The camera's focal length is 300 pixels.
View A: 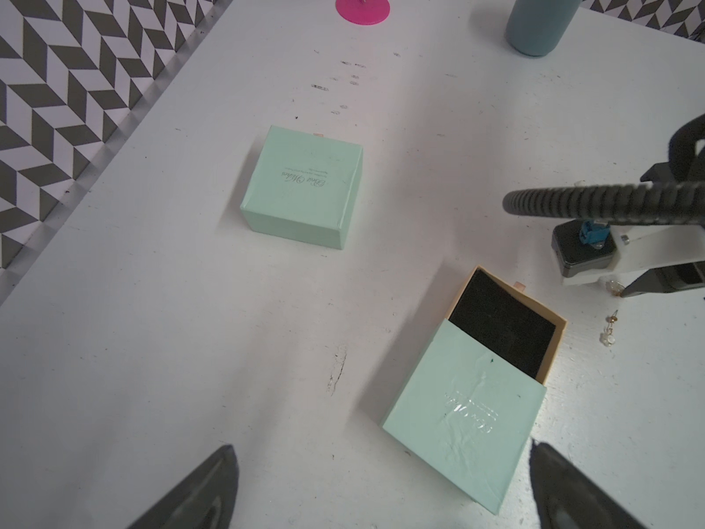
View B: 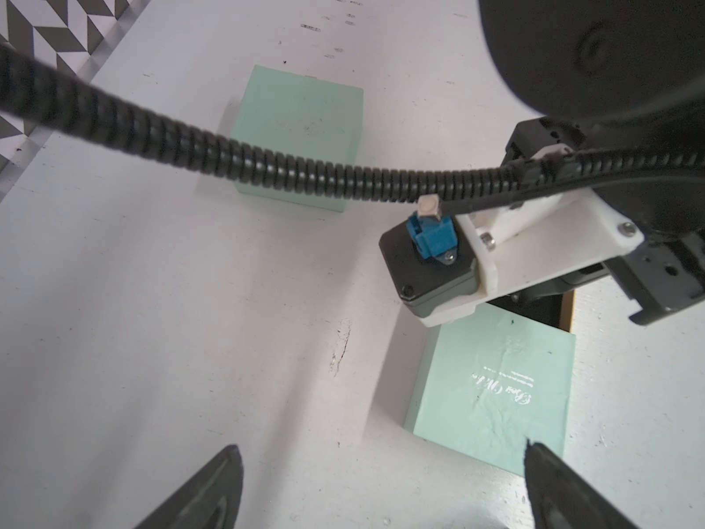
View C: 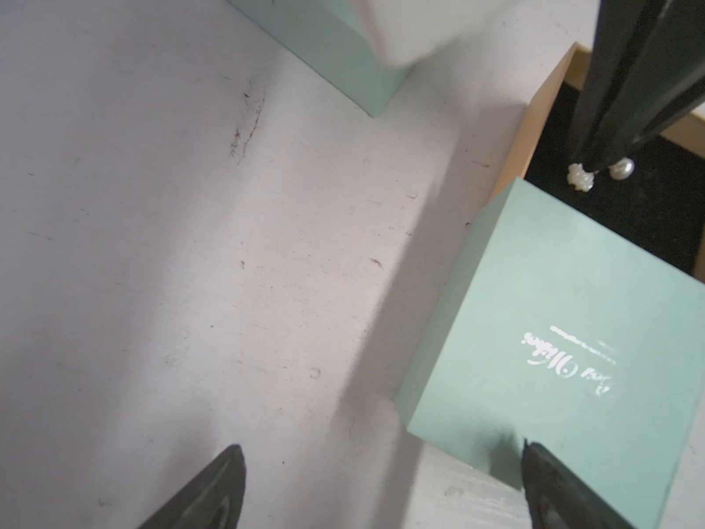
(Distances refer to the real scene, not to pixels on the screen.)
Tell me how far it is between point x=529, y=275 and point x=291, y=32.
About 13.0 cm.
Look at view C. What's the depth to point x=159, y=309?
Estimated at 12.4 cm.
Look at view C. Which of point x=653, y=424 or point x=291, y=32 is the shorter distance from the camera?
Point x=653, y=424 is the nearer one.
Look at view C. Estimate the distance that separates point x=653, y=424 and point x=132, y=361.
Looks like 19.0 cm.
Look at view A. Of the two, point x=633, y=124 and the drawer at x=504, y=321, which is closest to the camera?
the drawer at x=504, y=321
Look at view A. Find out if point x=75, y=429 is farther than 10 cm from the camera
yes
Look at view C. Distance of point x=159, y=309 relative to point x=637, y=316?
Straight line: 17.9 cm.
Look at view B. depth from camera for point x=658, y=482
It's 19.8 cm away.
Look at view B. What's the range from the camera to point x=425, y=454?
Close to 19.7 cm.
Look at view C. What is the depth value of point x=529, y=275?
That's 9.8 cm.
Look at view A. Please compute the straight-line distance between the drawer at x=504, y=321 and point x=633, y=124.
They're about 32.3 cm apart.
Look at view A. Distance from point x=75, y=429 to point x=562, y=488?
Straight line: 31.4 cm.
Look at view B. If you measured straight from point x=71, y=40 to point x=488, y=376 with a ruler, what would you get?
Roughly 43.7 cm in a straight line.
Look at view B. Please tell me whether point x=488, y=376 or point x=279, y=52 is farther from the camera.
Point x=279, y=52, I'd say.
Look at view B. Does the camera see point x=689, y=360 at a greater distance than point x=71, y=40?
no
